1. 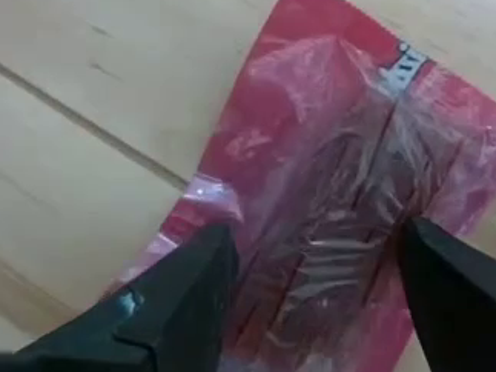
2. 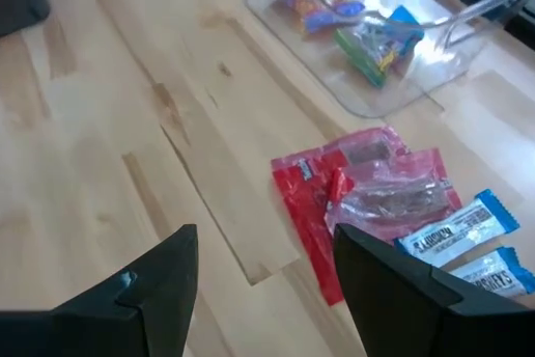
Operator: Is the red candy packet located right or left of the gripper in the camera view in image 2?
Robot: right
